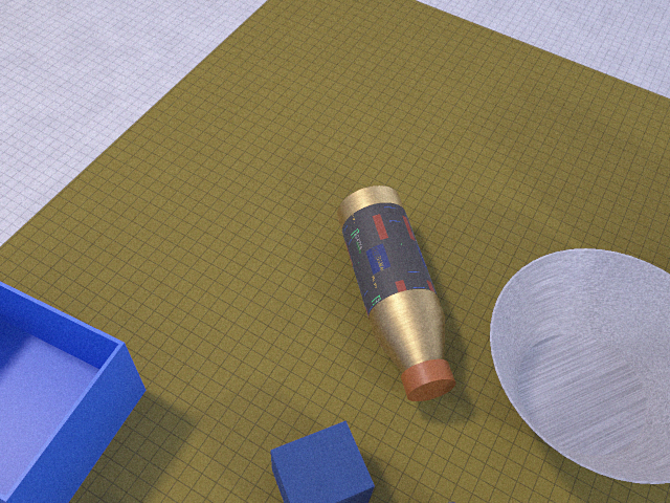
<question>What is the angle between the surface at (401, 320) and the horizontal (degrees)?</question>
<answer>32</answer>
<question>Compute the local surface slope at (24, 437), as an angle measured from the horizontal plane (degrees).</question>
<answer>0</answer>
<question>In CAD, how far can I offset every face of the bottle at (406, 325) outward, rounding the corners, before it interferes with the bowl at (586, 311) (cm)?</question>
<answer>2.6</answer>
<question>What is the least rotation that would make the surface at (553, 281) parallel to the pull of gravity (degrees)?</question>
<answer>29</answer>
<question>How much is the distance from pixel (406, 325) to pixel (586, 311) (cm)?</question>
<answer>12.9</answer>
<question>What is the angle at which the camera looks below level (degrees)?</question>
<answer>55</answer>
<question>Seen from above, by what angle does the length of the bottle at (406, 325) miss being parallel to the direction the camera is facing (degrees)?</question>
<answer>18</answer>
